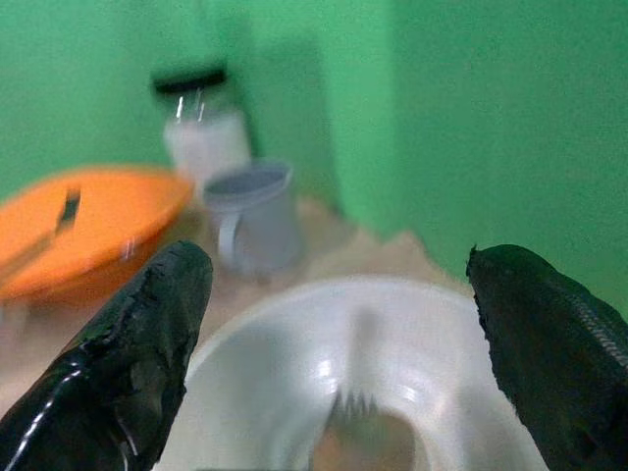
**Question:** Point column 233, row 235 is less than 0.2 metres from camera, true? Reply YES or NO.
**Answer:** NO

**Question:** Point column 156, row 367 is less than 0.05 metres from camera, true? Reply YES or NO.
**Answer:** NO

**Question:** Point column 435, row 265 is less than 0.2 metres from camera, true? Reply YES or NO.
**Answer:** NO

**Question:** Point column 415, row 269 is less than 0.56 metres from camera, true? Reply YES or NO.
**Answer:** YES

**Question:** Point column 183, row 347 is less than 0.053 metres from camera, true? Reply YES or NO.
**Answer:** NO

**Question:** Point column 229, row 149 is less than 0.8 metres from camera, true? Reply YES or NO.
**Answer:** YES

